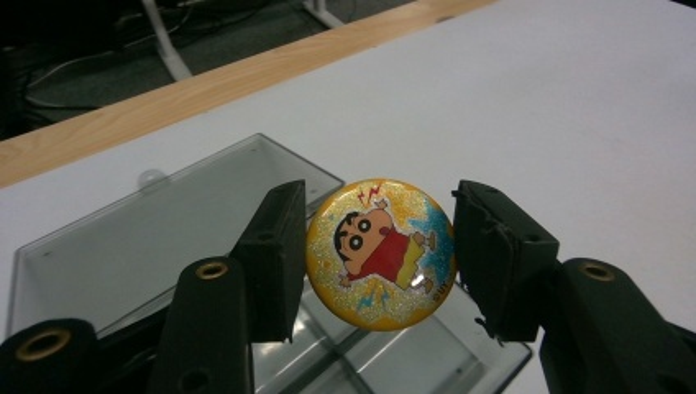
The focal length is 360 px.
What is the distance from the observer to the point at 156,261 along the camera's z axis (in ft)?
0.76

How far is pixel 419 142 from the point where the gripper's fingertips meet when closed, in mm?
206

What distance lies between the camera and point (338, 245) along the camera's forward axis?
0.09 meters

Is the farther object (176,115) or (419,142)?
(176,115)

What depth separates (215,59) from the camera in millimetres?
1563

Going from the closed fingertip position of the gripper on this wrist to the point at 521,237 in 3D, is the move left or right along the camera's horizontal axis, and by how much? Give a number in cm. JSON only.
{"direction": "right", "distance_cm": 2.5}

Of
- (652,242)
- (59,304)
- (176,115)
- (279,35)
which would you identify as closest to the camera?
(59,304)

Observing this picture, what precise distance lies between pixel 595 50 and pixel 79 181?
1.736 feet

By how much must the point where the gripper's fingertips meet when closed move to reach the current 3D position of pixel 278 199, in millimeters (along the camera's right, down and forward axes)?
(-28, -1, -21)

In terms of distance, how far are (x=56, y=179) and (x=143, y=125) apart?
0.10m

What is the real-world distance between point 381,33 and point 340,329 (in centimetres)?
38.1

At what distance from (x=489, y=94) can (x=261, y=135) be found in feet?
0.73

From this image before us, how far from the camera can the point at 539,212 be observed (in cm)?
25.7

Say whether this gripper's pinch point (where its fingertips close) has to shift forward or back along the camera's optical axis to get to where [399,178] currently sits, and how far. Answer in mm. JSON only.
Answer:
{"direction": "forward", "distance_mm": 167}

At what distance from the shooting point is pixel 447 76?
1.206 feet

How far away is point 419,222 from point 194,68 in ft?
5.52

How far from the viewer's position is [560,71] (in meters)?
0.37

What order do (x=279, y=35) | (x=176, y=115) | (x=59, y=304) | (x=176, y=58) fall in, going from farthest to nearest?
1. (x=279, y=35)
2. (x=176, y=58)
3. (x=176, y=115)
4. (x=59, y=304)

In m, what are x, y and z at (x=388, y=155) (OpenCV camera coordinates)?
(0.033, -0.035, 0.294)

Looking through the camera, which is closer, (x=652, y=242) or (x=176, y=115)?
(x=652, y=242)

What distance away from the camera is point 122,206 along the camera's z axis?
0.26 m

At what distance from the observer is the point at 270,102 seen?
0.34 metres

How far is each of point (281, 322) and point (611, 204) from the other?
0.28 meters

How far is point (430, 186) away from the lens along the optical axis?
0.27m

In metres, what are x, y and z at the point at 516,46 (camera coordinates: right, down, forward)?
(0.192, -0.172, 0.405)

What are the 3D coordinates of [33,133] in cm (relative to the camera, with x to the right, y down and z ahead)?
(-30.4, -6.2, 34.2)

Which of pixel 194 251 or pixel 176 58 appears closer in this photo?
pixel 194 251
